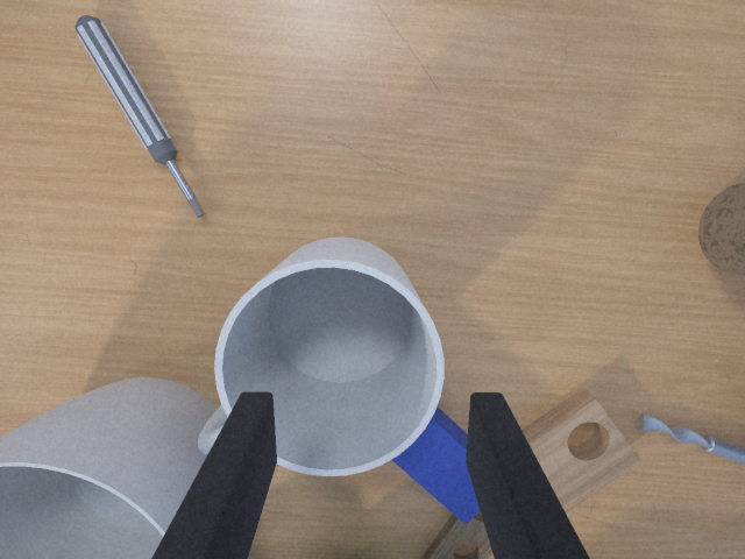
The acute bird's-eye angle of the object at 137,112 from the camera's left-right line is 62 degrees.
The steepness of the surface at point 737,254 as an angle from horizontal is 89 degrees.
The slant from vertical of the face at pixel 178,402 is 9 degrees.
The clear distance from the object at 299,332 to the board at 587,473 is 0.086 m.
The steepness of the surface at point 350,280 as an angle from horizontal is 0 degrees.
